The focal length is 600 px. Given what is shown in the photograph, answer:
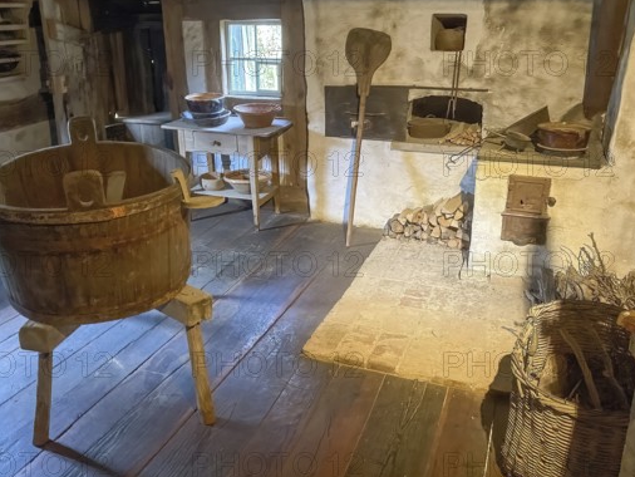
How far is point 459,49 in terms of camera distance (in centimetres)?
375

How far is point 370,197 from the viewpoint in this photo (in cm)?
429

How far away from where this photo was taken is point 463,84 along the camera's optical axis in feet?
12.5

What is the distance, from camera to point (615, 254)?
335 cm

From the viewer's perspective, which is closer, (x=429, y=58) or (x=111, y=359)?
(x=111, y=359)

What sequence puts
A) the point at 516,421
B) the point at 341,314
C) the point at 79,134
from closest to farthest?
the point at 516,421
the point at 79,134
the point at 341,314

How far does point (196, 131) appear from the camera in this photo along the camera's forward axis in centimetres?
415

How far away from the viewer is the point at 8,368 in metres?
2.77

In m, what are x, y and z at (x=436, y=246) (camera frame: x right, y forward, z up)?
(0.78, 3.98, -0.05)

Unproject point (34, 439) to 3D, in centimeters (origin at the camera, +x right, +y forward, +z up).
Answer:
(-108, 229, -77)

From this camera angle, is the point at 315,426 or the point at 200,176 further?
the point at 200,176

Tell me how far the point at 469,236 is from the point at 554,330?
1609 mm

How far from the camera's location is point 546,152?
330cm

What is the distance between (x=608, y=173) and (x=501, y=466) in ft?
5.85

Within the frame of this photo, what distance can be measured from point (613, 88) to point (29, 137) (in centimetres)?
383

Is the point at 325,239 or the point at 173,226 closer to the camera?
the point at 173,226

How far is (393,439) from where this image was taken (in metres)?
2.33

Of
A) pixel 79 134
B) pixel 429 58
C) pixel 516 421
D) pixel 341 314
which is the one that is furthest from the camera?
pixel 429 58

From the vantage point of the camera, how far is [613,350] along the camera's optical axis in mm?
2245

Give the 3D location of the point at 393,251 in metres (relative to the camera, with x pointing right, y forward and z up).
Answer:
(0.49, 3.92, -0.09)

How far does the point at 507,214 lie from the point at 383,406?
147 cm

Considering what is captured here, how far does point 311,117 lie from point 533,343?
2.58 m

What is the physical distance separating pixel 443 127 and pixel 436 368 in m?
1.90
